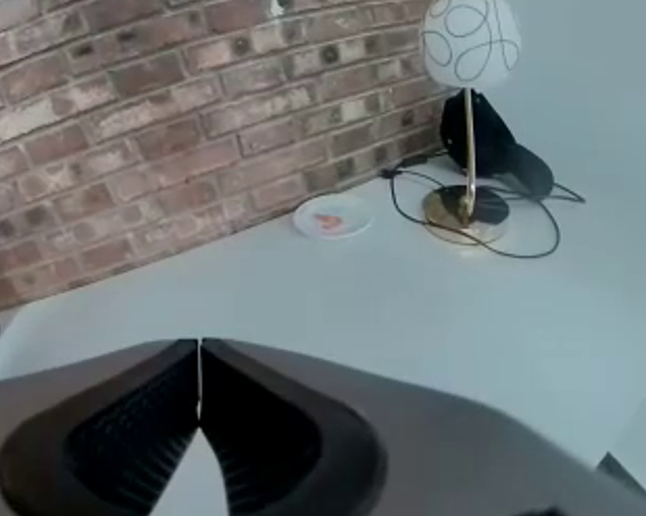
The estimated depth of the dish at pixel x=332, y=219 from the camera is 24.5 inches.
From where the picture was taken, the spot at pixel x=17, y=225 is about 15.0 inches away.
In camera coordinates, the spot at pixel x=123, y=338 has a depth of 16.5 inches.
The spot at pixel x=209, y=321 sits 17.7 inches from the camera.
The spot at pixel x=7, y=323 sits 16.3 inches from the camera.
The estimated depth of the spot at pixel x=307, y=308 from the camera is 18.4 inches.
